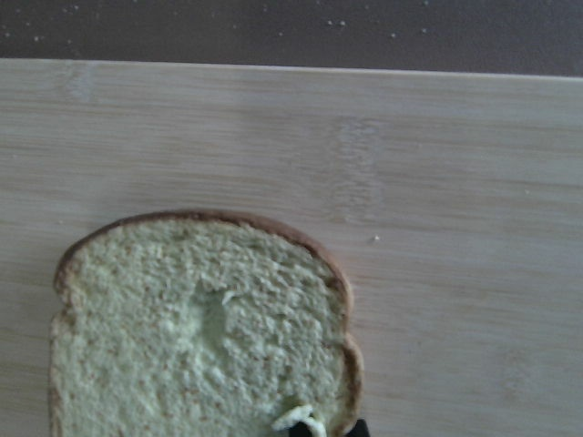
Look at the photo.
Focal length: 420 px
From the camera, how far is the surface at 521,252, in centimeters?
about 15.3 cm
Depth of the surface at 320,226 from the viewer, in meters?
about 0.163 m
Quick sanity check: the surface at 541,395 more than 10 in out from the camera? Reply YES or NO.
NO
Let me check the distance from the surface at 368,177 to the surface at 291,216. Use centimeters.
about 3.3 cm
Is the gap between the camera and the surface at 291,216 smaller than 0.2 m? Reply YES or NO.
YES
